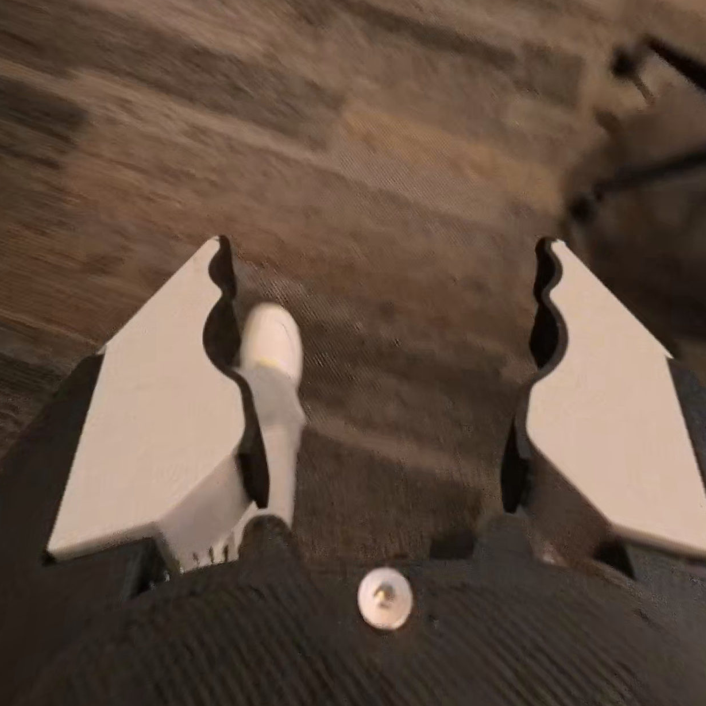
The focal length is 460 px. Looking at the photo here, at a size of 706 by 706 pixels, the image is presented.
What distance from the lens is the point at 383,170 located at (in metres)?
0.954

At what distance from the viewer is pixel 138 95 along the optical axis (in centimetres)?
96.7

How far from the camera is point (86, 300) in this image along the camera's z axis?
3.057 ft

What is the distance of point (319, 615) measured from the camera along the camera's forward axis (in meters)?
0.054

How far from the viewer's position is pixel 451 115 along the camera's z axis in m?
0.967

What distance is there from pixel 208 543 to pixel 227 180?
994 mm

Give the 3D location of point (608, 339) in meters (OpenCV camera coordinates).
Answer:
(0.051, -0.004, 0.089)

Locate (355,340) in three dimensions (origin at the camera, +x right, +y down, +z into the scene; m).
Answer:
(0.009, -0.040, 0.922)

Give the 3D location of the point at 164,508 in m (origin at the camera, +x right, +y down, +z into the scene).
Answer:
(-0.025, 0.019, 0.068)

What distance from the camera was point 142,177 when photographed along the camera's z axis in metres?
0.951

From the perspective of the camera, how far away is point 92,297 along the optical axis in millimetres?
933

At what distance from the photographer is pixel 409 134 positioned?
0.963 m

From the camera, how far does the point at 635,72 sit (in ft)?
3.194
